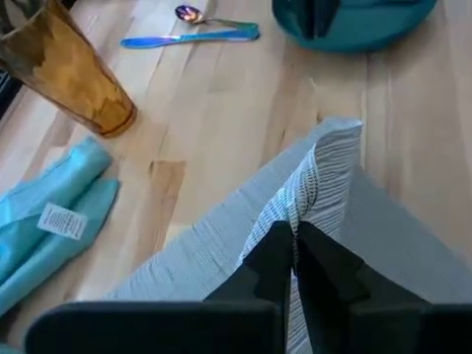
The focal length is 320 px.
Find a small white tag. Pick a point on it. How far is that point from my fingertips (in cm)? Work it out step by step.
Where the fingertips would meet: pixel (293, 235), depth ≈ 11.0 cm
Small white tag: pixel (61, 221), depth ≈ 32.0 cm
Forward = object depth - fingertip depth = 32.0 - 11.0 = 21.0 cm
Right of the fingertips ≈ -21.4 cm
Down from the fingertips ≈ 2.4 cm
Total distance = √(forward² + right² + down²) = √(21.0² + (-21.4)² + 2.4²) = 30.1 cm
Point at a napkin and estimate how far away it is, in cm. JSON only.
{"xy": [9, 254], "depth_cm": 30.2}
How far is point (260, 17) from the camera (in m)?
0.470
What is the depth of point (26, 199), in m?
0.337
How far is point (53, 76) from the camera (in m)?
0.319
